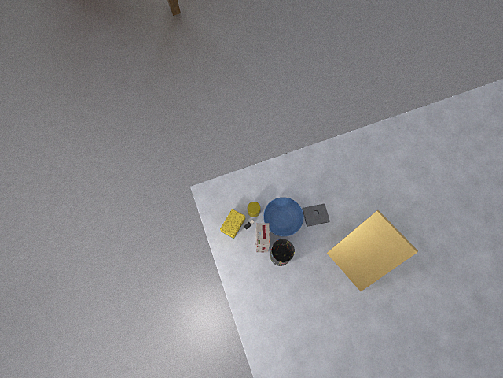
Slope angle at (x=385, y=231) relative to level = 46 deg
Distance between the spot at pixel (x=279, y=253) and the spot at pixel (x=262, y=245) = 16 centimetres
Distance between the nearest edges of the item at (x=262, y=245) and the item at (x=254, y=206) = 6 centimetres
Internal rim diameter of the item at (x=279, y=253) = 8 centimetres
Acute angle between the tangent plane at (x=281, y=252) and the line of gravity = 90 deg
